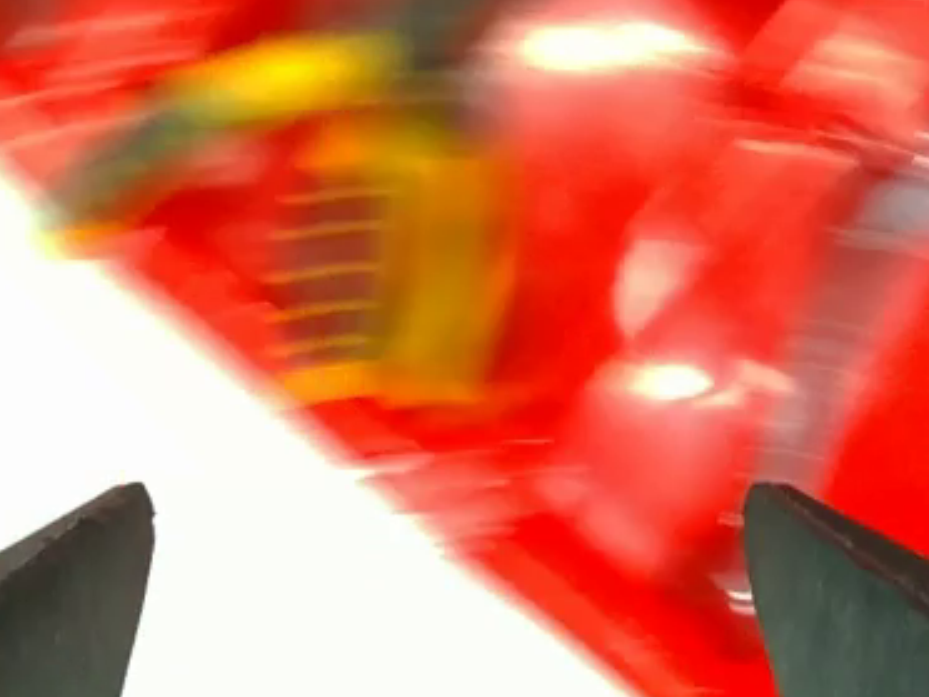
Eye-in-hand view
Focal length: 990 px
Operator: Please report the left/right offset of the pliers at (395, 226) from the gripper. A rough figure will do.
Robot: Best guess: 13 millimeters left.
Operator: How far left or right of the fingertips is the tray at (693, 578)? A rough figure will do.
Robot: Around 72 millimeters right.
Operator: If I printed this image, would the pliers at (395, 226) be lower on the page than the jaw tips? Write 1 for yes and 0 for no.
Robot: 0.
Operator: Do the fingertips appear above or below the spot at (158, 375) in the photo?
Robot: The fingertips appear below the spot at (158, 375) in the photo.
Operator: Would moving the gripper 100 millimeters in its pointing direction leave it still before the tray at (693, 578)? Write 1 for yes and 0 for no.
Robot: 0
